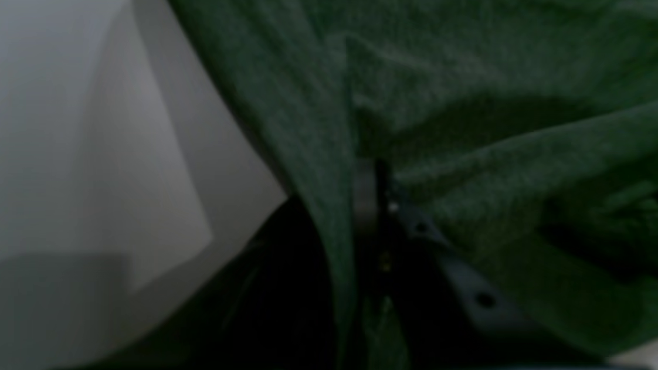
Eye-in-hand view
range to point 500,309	5.7 cm.
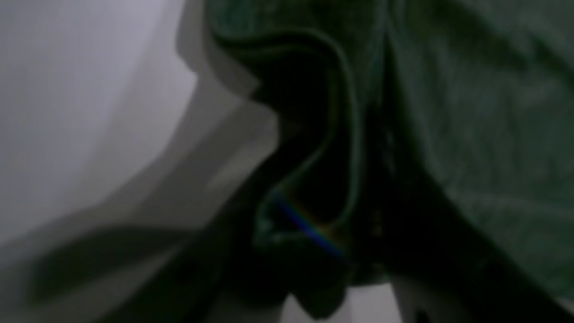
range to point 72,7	8.3 cm.
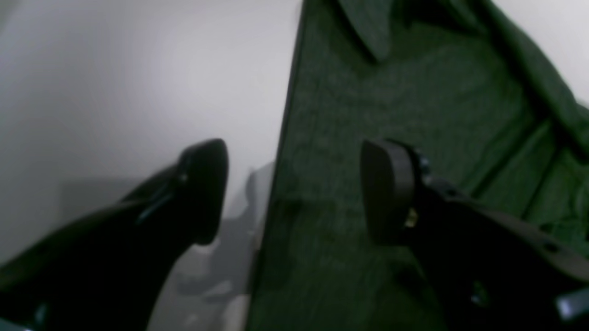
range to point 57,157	15.1 cm.
